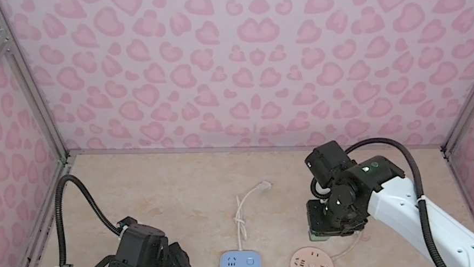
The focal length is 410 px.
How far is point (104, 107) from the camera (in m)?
1.15
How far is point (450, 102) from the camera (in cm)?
114.0
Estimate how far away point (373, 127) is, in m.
1.21
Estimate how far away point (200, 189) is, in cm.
114.9
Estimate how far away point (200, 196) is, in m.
1.13
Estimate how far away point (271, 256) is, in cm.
100.5
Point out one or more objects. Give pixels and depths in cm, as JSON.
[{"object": "white power strip cable", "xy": [264, 185], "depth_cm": 111.5}]
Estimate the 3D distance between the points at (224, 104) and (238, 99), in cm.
4.3
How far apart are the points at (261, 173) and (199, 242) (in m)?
0.28
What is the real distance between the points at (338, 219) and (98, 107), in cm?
76.8
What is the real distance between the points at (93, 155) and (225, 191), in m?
0.43
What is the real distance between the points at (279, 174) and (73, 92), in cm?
61.5
